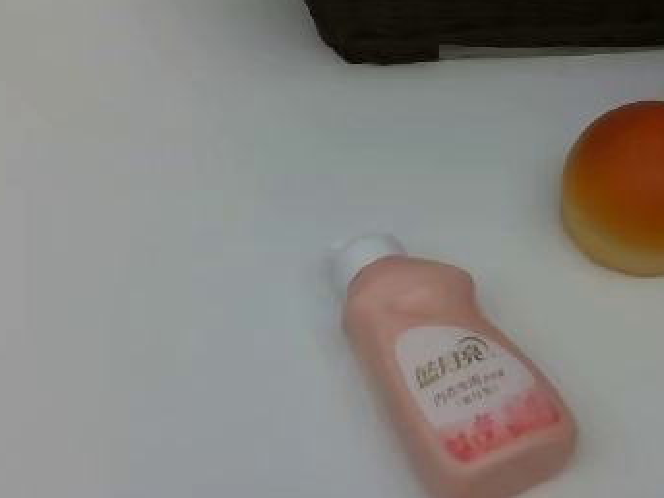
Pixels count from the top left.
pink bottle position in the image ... (453, 404)
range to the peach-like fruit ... 45 centimetres
